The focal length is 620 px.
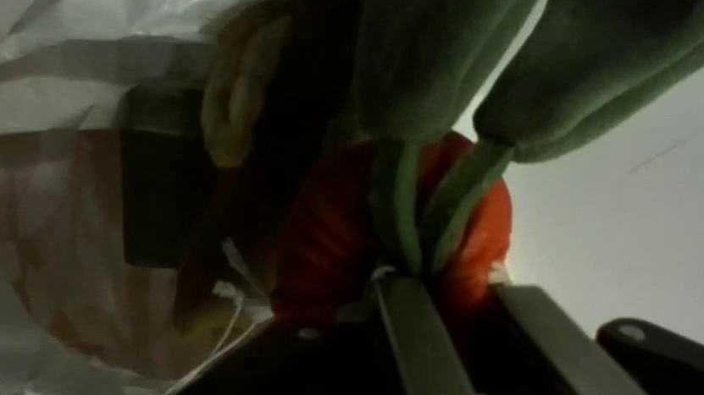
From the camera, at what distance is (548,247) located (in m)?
0.260

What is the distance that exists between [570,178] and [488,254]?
0.440ft

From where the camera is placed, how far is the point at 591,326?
0.253m

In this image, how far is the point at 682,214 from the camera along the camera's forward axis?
232mm

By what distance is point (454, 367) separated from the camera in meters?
0.101

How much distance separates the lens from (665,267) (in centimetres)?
23.6

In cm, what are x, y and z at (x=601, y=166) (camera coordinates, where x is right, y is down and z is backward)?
(9.6, -1.2, -24.6)

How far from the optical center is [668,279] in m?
0.235

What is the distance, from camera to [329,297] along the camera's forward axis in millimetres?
134

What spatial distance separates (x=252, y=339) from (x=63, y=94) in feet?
0.435

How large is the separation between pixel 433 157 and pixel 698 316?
0.154 m

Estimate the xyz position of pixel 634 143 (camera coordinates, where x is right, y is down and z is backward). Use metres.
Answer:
(0.105, -0.020, -0.239)

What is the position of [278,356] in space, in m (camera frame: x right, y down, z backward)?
(-0.013, 0.028, -0.110)

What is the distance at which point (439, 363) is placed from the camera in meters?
0.102

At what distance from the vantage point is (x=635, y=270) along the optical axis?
0.792 ft
